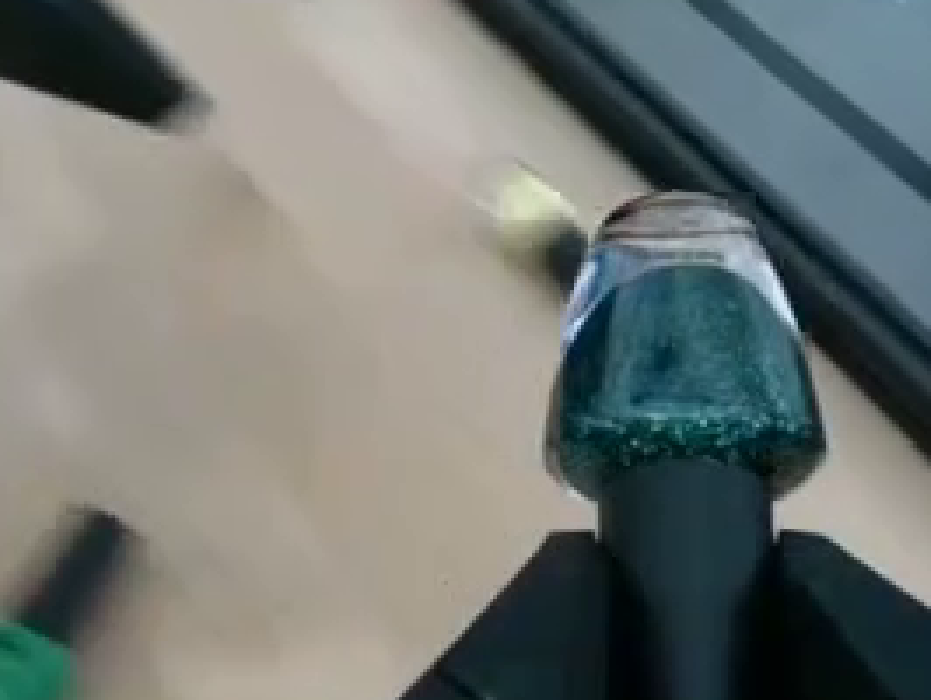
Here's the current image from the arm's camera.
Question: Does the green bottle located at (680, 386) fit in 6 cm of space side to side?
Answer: Yes.

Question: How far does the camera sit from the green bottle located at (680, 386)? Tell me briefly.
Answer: The camera is 10 cm from the green bottle located at (680, 386).

